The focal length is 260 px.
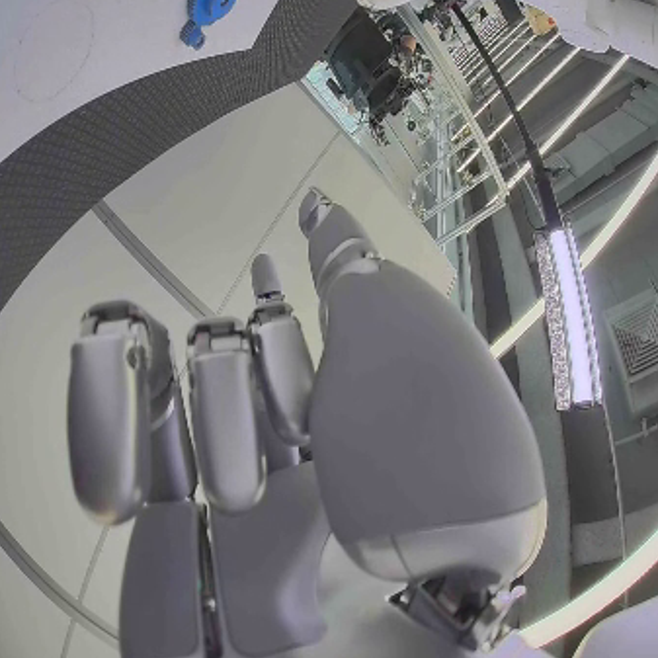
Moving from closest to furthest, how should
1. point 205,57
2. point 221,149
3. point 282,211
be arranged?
point 205,57 → point 221,149 → point 282,211

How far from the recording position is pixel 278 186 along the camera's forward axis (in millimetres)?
1105

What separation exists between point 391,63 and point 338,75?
442 mm

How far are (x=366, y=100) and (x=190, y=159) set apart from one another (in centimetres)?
143.8

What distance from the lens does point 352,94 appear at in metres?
1.538

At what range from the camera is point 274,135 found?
1043 mm

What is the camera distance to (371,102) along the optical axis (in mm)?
1672

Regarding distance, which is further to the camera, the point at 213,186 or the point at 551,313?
the point at 213,186

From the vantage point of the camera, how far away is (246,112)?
92.8 cm

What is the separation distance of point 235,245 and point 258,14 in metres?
0.811

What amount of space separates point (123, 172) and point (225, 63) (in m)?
0.177

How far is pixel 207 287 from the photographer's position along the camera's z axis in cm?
91.5

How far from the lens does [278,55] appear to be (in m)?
0.381

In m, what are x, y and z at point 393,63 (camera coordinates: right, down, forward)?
(0.463, -1.577, 1.522)

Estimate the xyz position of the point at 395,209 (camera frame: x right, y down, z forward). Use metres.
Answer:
(0.370, -0.533, 1.383)

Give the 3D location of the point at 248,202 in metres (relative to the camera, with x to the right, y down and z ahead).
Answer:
(-0.335, -0.414, 1.013)

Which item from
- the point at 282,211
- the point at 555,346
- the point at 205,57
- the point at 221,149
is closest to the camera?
the point at 205,57

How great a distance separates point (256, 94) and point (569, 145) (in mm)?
4064

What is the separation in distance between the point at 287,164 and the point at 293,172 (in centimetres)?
4.3

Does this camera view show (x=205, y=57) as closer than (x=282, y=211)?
Yes

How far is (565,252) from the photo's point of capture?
0.481 meters

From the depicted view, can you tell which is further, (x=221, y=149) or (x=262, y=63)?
(x=221, y=149)

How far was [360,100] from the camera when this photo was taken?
1640 mm
